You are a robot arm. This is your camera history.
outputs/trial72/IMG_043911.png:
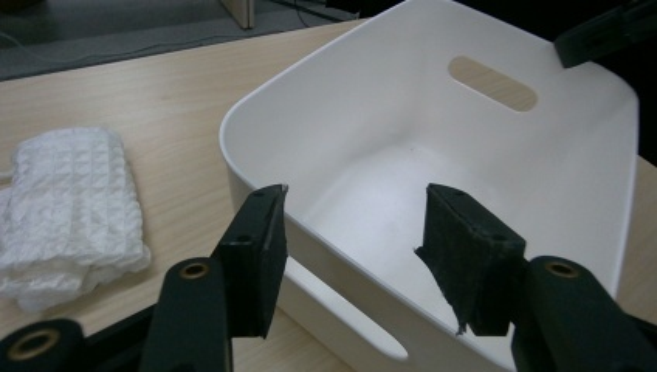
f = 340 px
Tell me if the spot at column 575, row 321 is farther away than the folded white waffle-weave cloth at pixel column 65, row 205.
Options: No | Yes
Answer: No
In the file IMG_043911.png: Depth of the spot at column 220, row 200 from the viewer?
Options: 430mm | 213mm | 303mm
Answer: 303mm
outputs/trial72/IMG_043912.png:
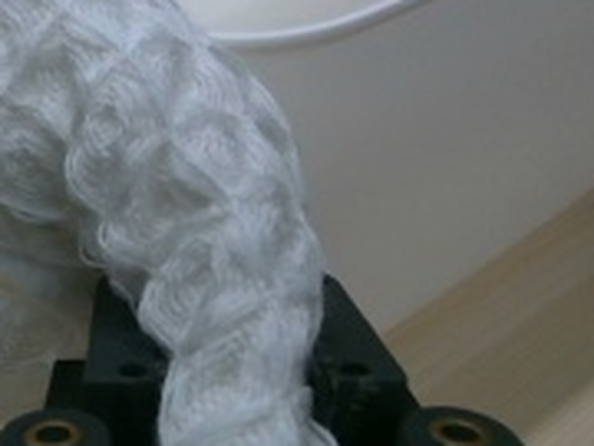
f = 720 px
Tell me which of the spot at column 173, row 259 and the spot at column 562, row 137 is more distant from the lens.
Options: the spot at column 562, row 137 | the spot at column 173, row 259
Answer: the spot at column 562, row 137
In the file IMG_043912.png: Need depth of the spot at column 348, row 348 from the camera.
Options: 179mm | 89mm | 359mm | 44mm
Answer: 89mm
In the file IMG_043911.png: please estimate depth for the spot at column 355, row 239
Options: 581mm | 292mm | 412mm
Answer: 292mm
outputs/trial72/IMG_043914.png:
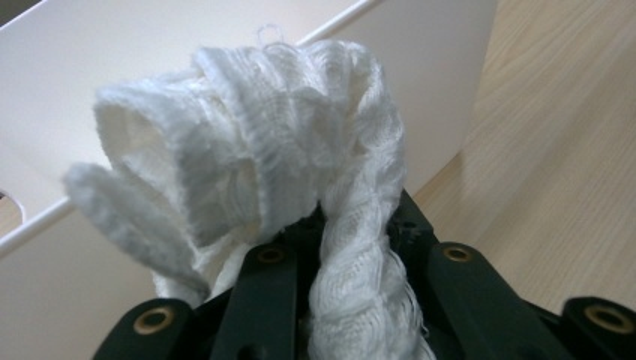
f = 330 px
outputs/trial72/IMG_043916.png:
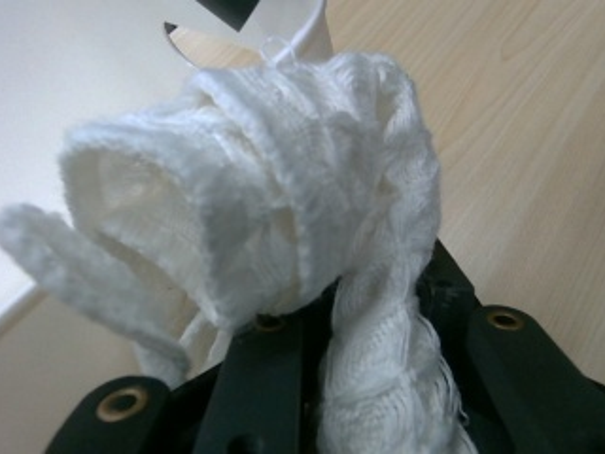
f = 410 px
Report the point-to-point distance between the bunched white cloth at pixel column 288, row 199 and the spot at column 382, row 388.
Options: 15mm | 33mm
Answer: 33mm
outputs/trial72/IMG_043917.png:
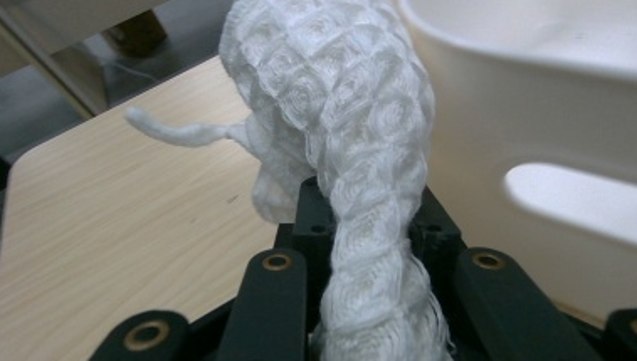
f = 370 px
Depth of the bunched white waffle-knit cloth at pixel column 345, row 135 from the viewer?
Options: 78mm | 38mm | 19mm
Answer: 78mm
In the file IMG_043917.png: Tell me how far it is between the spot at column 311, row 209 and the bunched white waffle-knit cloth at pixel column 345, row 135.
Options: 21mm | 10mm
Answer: 21mm
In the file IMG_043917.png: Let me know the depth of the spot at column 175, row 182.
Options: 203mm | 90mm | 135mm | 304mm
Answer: 304mm
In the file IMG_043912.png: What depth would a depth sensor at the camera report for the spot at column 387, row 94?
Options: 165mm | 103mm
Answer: 165mm
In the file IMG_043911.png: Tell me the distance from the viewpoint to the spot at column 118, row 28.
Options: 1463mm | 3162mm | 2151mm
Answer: 1463mm
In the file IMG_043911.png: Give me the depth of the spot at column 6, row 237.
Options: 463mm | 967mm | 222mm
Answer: 222mm
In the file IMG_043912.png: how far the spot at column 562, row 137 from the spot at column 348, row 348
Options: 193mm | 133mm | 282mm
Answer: 193mm
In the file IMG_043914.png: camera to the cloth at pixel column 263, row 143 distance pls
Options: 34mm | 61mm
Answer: 61mm
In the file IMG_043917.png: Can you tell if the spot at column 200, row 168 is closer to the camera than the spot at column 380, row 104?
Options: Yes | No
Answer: No
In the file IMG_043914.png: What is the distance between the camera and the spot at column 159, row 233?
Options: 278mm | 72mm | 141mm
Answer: 72mm
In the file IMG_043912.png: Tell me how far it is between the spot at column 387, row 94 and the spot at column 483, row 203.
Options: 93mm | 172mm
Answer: 93mm
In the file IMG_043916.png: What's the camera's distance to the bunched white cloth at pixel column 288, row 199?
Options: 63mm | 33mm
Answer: 63mm
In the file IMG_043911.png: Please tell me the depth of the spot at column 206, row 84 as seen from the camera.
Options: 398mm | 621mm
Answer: 398mm
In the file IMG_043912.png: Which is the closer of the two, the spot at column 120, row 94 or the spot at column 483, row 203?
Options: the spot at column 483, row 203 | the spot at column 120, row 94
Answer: the spot at column 120, row 94
